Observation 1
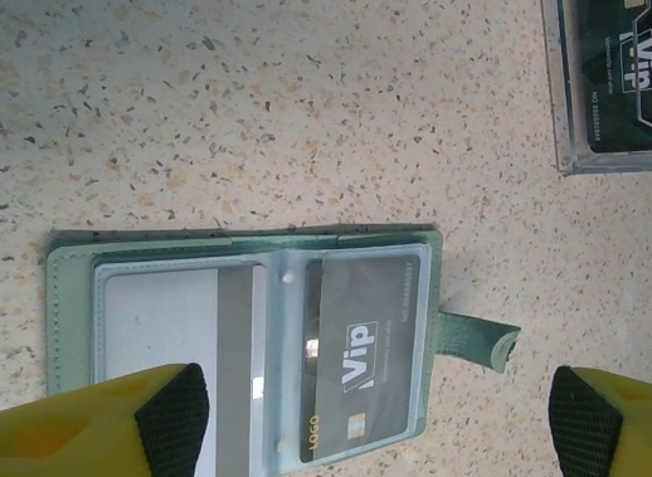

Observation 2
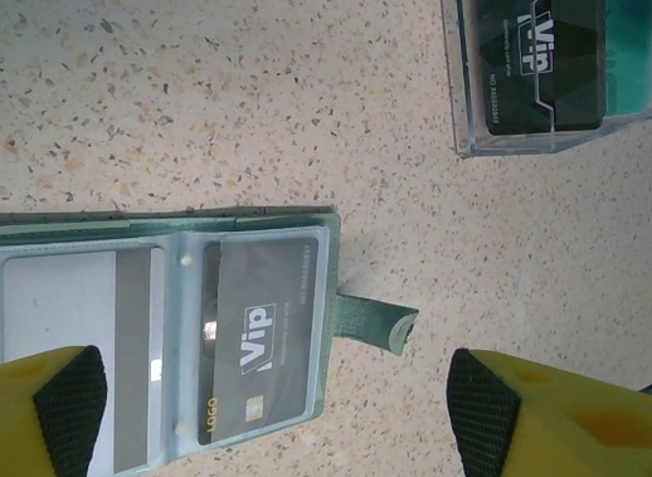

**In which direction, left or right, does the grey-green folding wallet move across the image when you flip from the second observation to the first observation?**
right

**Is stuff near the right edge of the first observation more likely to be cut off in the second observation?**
no

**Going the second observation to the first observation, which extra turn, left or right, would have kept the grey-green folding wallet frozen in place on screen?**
right

